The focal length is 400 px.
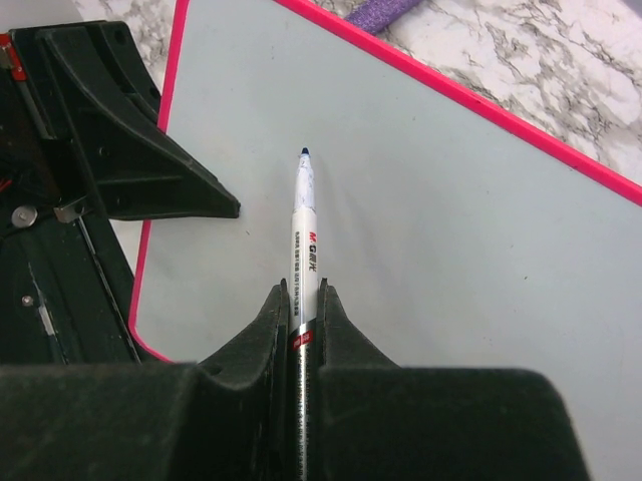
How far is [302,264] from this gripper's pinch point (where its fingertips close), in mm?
20

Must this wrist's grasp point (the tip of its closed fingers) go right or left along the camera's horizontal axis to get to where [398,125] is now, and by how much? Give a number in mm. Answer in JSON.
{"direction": "right", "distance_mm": 41}

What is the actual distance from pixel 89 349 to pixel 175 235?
0.236 metres

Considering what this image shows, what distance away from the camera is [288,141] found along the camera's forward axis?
20.3 centimetres

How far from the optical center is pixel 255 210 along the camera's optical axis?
0.232 metres

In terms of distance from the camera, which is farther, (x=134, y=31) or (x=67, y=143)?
(x=134, y=31)

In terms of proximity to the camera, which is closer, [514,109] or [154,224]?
[154,224]

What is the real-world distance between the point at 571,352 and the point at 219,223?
219mm

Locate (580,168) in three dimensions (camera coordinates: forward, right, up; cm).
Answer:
(17.2, 11.3, 3.3)

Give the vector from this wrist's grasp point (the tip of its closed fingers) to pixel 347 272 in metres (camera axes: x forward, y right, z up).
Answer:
(0.087, 0.020, 0.002)

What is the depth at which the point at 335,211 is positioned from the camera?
0.714 feet

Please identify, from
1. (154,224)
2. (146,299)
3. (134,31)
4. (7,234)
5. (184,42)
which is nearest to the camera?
(184,42)

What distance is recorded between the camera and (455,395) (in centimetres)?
3.1

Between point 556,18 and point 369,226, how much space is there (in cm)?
49.6

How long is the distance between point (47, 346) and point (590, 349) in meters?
0.481

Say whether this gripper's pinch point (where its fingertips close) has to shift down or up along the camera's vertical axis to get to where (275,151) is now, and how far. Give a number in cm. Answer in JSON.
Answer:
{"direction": "up", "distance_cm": 6.8}

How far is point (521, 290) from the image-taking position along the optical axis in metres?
0.209

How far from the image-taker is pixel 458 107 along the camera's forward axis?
0.565 feet

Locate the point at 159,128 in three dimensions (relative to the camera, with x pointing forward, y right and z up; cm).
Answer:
(21.3, -8.9, 6.2)

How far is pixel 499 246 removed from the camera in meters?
0.200

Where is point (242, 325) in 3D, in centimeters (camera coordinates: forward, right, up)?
(28.4, -5.9, -5.9)

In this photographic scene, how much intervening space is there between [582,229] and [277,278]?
6.68 inches

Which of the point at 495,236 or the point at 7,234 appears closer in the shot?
the point at 495,236

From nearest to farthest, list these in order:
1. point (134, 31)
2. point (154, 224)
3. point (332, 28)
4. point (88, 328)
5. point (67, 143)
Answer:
point (332, 28)
point (67, 143)
point (154, 224)
point (88, 328)
point (134, 31)

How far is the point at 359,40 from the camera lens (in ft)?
0.532

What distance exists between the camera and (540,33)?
0.504 metres

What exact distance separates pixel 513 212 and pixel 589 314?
73 mm
